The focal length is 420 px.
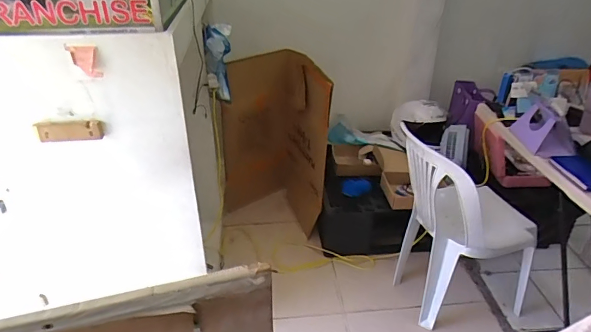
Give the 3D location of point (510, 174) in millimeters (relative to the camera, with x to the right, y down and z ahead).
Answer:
(1045, 44, 2057)

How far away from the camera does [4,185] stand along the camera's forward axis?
3.908ft

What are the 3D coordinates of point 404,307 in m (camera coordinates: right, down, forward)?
(0.449, 0.584, 1.746)

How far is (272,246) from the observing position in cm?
187.7

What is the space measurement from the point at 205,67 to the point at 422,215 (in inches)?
38.89

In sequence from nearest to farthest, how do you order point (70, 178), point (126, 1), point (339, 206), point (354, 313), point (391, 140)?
point (126, 1) < point (70, 178) < point (354, 313) < point (339, 206) < point (391, 140)

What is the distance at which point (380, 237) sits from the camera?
6.734ft

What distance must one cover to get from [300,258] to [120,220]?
0.860 metres

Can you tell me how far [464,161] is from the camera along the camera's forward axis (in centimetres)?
208.7

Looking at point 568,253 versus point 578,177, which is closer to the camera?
point 578,177

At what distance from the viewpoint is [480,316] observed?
165.8cm

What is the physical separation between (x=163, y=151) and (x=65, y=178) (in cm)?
30.7

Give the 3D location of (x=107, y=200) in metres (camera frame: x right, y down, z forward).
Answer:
(-0.551, 0.102, 1.241)

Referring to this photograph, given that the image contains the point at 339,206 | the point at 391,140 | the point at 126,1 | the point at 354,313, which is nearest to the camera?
the point at 126,1

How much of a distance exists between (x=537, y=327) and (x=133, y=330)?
5.283 ft

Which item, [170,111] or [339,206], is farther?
[339,206]

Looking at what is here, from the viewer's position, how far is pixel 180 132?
3.694 ft

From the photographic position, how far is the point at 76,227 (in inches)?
50.90

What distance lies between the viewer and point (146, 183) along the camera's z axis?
3.941ft

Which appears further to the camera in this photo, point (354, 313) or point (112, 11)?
point (354, 313)

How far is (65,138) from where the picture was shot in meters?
1.103

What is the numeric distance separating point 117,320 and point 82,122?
675 millimetres

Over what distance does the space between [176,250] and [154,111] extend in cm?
49.0
